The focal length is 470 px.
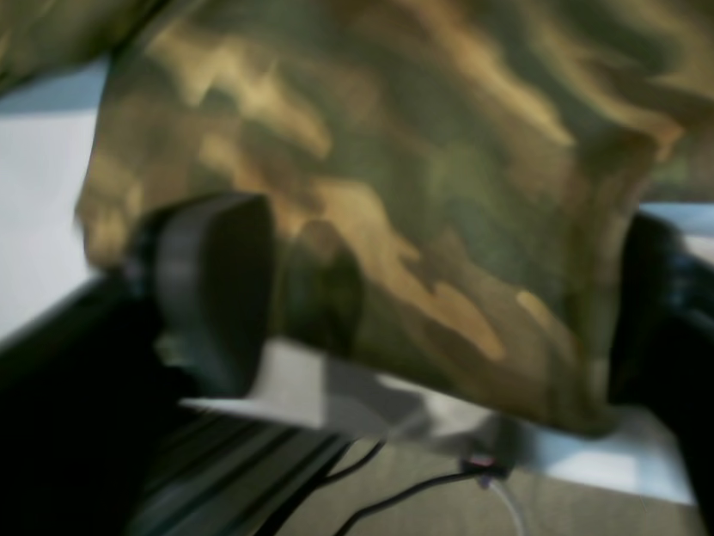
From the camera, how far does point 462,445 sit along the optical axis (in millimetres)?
112

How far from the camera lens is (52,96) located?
0.19 m

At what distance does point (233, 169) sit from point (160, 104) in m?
0.03

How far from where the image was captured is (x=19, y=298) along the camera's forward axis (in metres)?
0.23

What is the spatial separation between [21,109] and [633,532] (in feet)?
3.09

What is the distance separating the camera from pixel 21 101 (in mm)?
196

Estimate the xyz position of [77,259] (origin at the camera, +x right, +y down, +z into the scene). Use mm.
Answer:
(-108, -3, 201)

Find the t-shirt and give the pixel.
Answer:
(427, 135)

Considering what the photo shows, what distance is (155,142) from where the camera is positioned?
0.446 ft

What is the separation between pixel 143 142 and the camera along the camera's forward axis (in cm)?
13.7

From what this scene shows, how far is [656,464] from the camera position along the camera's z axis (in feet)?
0.34

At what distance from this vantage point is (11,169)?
0.21 metres

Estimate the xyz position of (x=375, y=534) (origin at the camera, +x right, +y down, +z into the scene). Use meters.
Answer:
(0.042, 0.555, 0.978)

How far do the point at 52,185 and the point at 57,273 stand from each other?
1.41 inches

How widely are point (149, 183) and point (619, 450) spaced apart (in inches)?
5.56
